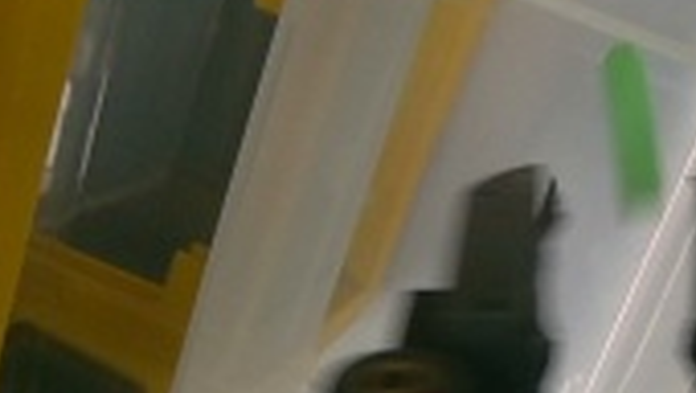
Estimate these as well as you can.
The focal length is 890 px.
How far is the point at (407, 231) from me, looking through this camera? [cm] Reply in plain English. That's 33.6cm.
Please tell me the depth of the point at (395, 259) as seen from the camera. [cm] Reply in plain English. 33.9cm from the camera.
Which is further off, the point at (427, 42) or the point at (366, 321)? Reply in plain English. The point at (366, 321), by depth.
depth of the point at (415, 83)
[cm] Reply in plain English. 29.6cm or so.
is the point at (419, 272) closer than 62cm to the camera yes
